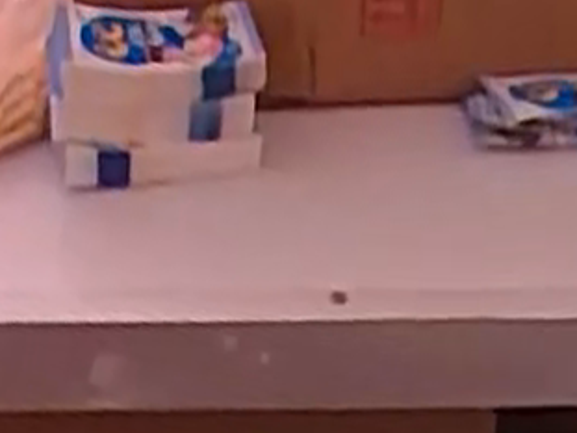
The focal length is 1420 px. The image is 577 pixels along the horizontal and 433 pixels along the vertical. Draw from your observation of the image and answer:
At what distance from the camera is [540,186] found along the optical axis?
77.1cm

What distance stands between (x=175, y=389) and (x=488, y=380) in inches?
5.71

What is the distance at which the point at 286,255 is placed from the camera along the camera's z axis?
658mm

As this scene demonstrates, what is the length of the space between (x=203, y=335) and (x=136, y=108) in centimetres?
13.0

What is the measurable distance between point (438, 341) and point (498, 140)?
0.15 m

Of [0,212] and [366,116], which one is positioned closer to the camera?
[0,212]

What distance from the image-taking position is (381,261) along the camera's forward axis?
65.8 centimetres

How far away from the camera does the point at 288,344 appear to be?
63.4cm

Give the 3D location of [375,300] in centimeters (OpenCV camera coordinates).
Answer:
(3.9, 3.8, 64.1)

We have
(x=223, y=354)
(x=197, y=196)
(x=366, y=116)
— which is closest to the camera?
(x=223, y=354)

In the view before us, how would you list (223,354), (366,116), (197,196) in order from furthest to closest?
(366,116)
(197,196)
(223,354)

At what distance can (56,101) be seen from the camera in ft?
2.29

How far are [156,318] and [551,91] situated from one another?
0.26 metres

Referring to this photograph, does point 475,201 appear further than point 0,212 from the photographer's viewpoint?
Yes

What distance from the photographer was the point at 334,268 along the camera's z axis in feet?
2.16

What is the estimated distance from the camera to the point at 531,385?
660 mm

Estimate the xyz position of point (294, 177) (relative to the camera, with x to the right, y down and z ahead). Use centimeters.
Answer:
(0.3, -2.0, 73.3)

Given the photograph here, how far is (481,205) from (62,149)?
0.737ft

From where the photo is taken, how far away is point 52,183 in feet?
2.30

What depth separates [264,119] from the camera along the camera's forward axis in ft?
2.44

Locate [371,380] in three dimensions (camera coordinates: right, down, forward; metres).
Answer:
(0.038, 0.075, 0.648)

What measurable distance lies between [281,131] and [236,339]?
0.15 metres

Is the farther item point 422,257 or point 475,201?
point 475,201
